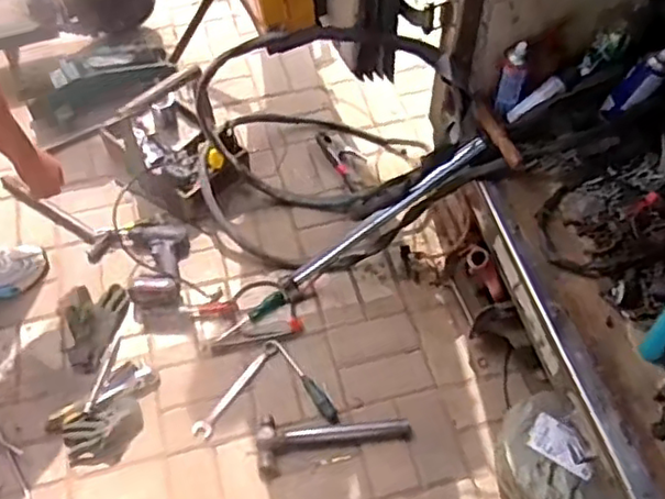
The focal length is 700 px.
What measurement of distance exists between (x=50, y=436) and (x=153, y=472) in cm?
23.8

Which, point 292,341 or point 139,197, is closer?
point 292,341

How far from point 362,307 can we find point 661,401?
2.222 ft

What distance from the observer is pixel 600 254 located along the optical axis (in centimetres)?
134.0

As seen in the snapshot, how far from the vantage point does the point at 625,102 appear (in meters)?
1.41

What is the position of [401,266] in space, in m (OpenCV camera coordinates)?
(0.166, 0.041, 1.681)

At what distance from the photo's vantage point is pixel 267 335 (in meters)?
1.57

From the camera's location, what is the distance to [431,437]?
144.0 centimetres

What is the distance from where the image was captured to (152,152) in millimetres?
1802

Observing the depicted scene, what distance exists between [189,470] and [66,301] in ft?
1.68

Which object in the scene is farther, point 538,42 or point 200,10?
point 200,10

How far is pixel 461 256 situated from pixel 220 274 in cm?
57.1

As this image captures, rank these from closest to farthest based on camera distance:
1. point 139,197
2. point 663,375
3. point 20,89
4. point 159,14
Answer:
point 663,375 < point 139,197 < point 20,89 < point 159,14

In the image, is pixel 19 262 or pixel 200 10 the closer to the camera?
pixel 19 262

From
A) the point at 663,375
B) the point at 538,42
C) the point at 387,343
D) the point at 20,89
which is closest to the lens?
the point at 663,375

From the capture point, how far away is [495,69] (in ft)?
4.79

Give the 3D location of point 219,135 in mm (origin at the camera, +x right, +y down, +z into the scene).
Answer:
(-287, -288, 1752)

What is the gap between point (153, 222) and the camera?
1753 mm

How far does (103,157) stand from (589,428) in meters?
1.35

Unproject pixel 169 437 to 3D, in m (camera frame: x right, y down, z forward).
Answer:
(-0.340, 0.394, 1.446)

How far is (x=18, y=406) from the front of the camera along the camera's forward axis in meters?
1.48

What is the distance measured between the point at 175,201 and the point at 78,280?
0.31 metres

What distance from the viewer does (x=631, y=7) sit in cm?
139.1
